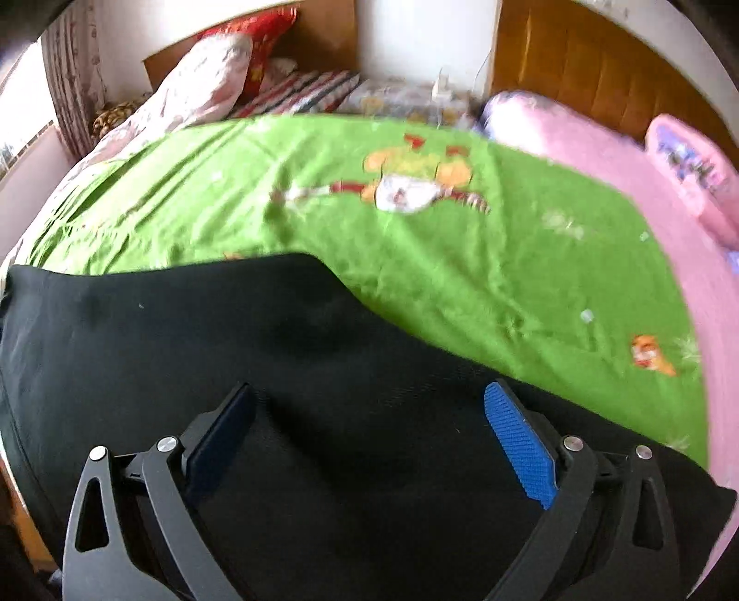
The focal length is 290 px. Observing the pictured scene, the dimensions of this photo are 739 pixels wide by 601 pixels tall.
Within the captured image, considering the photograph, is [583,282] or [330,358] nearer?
[330,358]

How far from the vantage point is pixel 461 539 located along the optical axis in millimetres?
79

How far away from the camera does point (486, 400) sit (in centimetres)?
10.6

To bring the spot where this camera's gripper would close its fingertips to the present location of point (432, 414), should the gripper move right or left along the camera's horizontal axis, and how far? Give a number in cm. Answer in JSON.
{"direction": "right", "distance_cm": 2.3}

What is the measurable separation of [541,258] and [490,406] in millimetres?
123

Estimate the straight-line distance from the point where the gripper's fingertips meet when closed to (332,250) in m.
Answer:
0.086

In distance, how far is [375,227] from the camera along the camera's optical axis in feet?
0.598

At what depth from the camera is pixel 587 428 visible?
9.8 cm

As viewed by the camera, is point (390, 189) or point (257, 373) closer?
point (257, 373)

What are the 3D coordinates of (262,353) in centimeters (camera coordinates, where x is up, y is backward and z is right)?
(-2.0, -11.7, -4.7)

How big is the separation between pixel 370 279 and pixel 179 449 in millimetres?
126

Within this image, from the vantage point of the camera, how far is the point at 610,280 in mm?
163

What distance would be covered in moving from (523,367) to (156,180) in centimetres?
39.5

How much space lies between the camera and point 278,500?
87mm

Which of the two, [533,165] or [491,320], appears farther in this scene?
[533,165]

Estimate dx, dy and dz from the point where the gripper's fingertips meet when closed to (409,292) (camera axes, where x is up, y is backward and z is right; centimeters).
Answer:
(4.4, -2.5, 2.0)

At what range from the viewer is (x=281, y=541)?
77 mm

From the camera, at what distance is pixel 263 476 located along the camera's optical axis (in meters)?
0.092

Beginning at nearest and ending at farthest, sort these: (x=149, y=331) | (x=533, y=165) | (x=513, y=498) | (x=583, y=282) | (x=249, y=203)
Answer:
1. (x=513, y=498)
2. (x=149, y=331)
3. (x=583, y=282)
4. (x=249, y=203)
5. (x=533, y=165)

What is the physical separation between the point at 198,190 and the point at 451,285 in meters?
0.237

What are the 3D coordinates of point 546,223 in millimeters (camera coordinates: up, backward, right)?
(67, -193, 142)

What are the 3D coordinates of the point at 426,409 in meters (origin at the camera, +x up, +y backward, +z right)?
(-0.041, -0.107, 0.022)

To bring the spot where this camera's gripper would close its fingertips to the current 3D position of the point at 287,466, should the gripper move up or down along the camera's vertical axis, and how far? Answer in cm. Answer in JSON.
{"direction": "down", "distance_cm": 2.5}

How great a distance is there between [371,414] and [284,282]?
0.072m

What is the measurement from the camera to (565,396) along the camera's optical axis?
12.0 cm

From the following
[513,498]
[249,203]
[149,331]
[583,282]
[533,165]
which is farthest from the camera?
[533,165]

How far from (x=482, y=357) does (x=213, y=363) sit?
129 mm
